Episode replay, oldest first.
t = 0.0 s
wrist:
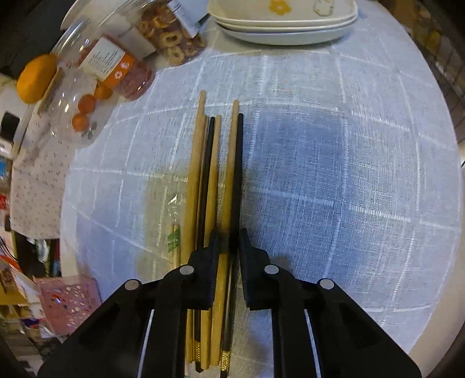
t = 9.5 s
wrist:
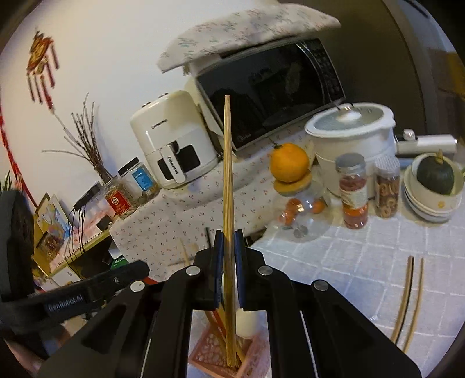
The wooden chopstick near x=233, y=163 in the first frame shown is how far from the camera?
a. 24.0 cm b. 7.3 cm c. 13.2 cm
c. 13.2 cm
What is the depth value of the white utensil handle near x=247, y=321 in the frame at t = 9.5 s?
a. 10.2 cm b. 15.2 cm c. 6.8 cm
b. 15.2 cm
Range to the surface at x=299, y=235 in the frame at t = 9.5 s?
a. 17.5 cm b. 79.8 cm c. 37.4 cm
c. 37.4 cm
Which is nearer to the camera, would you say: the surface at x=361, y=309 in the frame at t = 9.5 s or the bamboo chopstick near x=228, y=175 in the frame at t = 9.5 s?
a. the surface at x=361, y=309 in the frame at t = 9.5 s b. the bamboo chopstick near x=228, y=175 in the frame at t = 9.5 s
b. the bamboo chopstick near x=228, y=175 in the frame at t = 9.5 s
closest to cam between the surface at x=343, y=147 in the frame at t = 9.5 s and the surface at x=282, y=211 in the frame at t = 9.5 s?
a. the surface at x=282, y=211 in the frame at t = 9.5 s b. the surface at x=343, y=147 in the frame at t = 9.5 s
b. the surface at x=343, y=147 in the frame at t = 9.5 s
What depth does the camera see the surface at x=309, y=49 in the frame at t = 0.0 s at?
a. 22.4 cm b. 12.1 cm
b. 12.1 cm
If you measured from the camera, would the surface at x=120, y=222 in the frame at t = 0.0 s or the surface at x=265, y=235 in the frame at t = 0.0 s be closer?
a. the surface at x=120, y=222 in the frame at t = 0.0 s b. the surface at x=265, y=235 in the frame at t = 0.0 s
b. the surface at x=265, y=235 in the frame at t = 0.0 s
